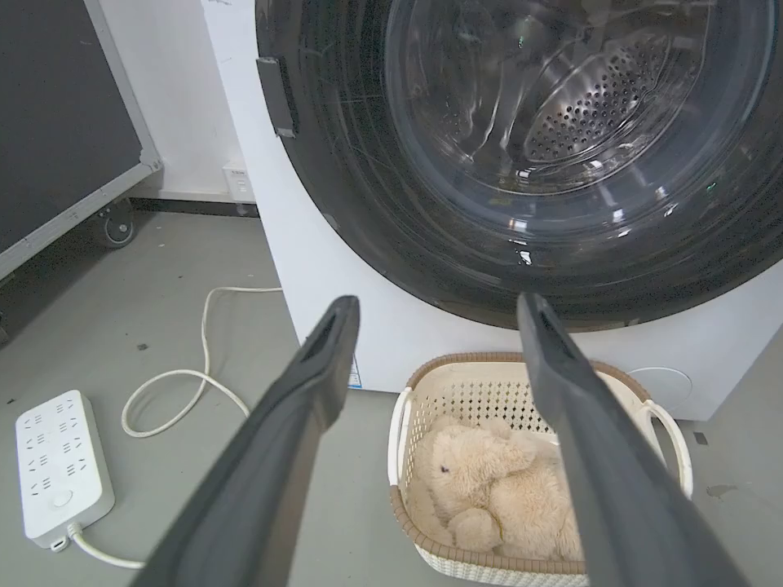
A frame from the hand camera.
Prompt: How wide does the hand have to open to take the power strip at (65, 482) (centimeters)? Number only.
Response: 11.3

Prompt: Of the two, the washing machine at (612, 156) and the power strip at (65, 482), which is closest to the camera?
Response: washing machine

